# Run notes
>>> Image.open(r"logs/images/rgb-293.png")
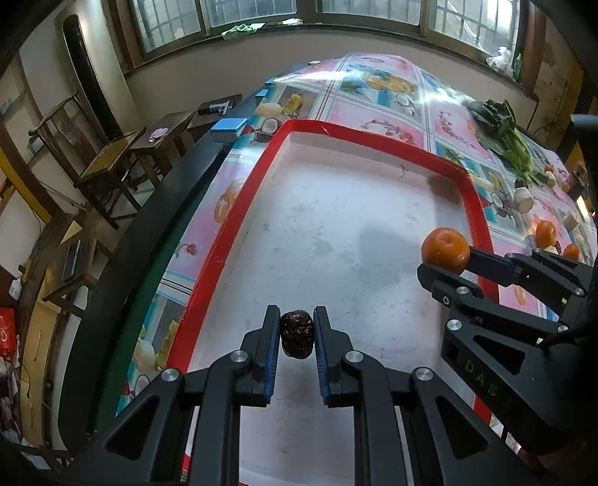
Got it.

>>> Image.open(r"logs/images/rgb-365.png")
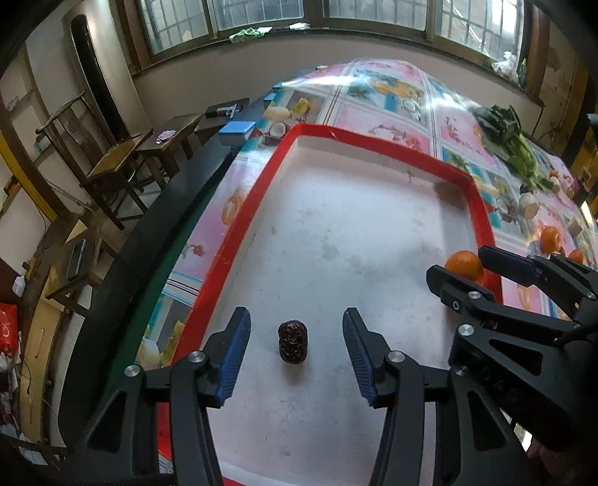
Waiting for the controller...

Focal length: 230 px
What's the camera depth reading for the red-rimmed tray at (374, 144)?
~0.19 meters
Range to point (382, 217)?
~0.18 meters
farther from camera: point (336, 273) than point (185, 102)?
No
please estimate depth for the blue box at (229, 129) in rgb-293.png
~0.22 meters
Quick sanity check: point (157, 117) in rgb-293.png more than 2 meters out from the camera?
No
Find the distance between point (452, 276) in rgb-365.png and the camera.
~0.11 meters
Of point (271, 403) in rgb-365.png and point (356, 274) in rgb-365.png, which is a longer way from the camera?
Point (356, 274) in rgb-365.png
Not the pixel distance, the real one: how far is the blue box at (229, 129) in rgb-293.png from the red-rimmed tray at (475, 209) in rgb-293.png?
~0.26 meters
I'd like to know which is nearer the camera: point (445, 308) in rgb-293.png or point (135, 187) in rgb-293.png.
Point (445, 308) in rgb-293.png
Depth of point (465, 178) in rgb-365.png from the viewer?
~0.18 meters
